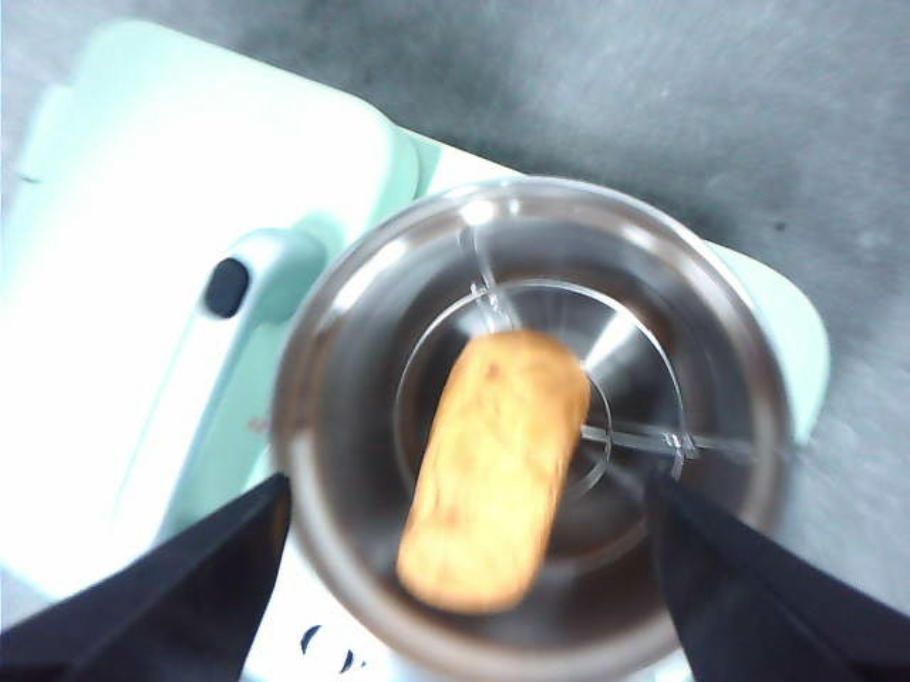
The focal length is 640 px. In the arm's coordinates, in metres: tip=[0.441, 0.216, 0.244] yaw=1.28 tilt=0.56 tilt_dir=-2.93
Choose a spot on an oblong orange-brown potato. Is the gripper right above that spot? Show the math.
Oblong orange-brown potato: pixel (494, 466)
Going straight down, the gripper lands at: (534, 466)
Error right in the image: about -0.012 m
Error up in the image: about -0.001 m
Image right, in the arm's axes = (cos(yaw), sin(yaw)) = (cos(1.28), sin(1.28)) = (0.287, 0.958)
Image up, in the arm's axes = (-sin(yaw), cos(yaw)) = (-0.958, 0.287)
Move = error right * image right + error up * image up = -0.012 * (0.287, 0.958) + (-0.001) * (-0.958, 0.287) = (-0.002, -0.012) m
Goal = tip + move = (0.441, 0.216) + (-0.002, -0.012) = (0.439, 0.204) m
Length of the move = sqrt((-0.002)^2 + (-0.012)^2) = 0.012 m
Lined up (within 0.02 m)? 0.012 < 0.02, so yes
